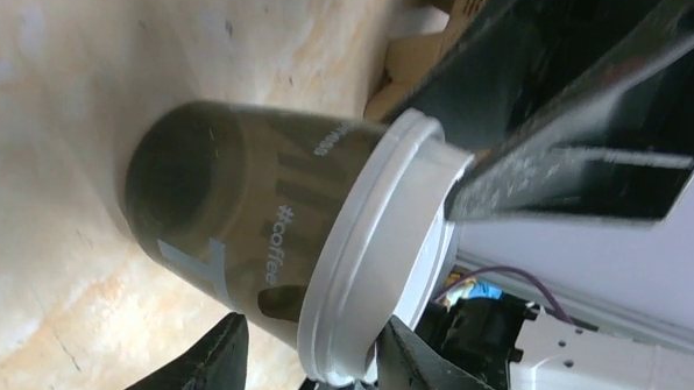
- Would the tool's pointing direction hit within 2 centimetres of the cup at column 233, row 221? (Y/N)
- N
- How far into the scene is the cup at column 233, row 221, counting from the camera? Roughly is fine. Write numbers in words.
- Fifteen centimetres
